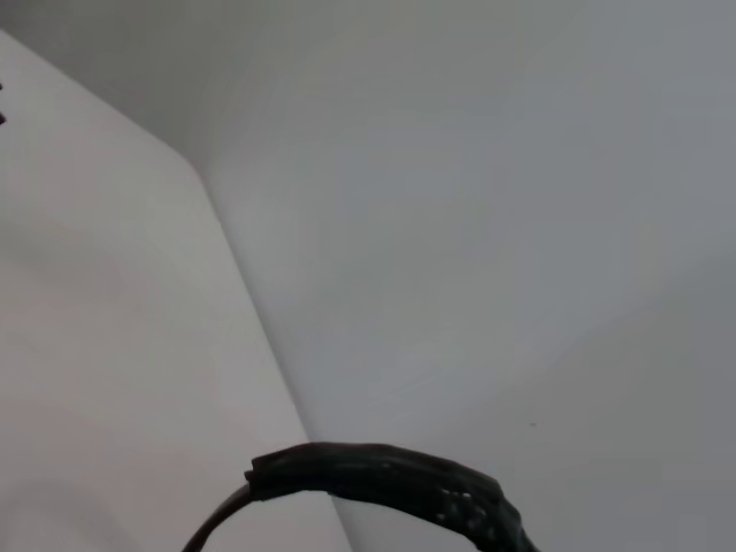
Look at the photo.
From the camera's viewpoint, the farther of pixel (207, 511) and pixel (478, 441) is pixel (478, 441).
The distance from pixel (6, 482) to pixel (478, 441) is 30.5 cm.
Of pixel (6, 482) and pixel (592, 454), nearest the camera position is pixel (6, 482).
